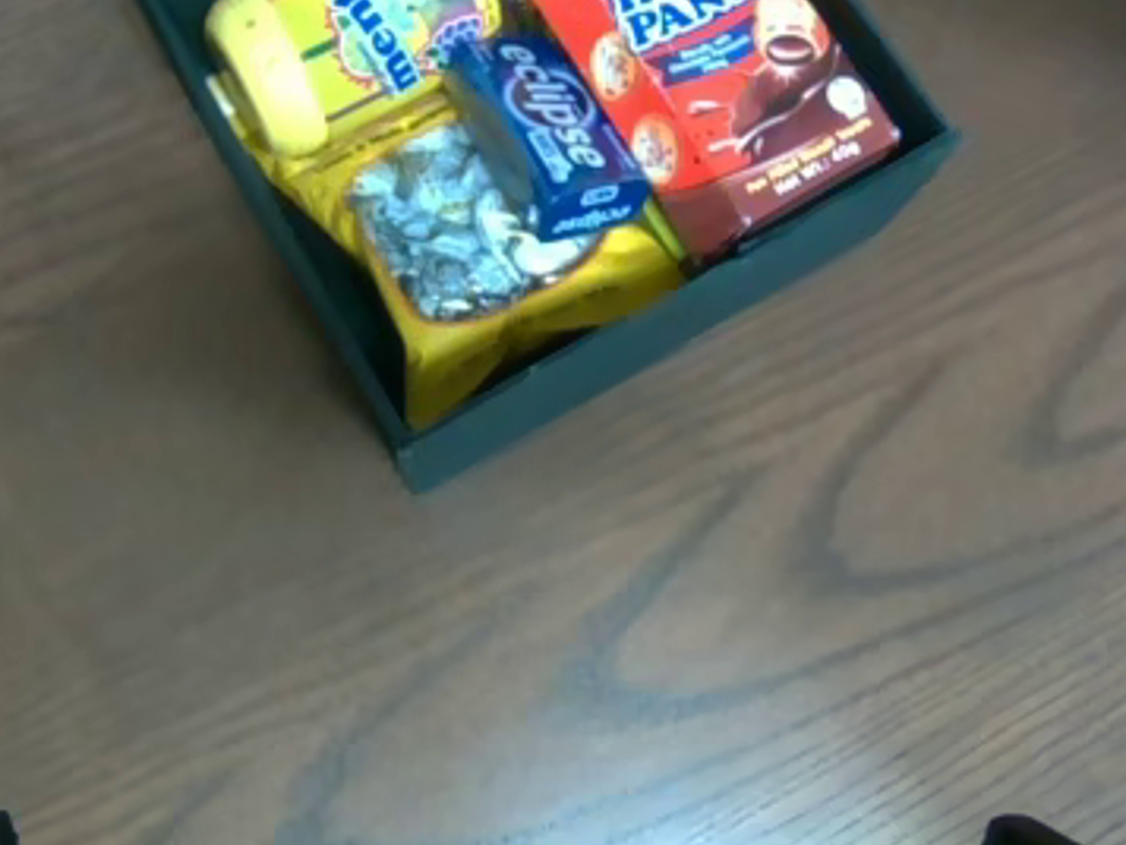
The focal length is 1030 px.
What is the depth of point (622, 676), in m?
0.365
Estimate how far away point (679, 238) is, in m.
0.336
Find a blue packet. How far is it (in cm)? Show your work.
Pixel: (550, 140)
Edges: (490, 41), (602, 232)
Size in the image = sqrt((602 - 490)**2 + (232 - 41)**2) = 221 px
Real size ~ 7.8 cm
Depth = focal length * real size / size in the image = 1030 * 7.8 / 221 = 36.4 cm
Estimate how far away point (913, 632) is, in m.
0.367
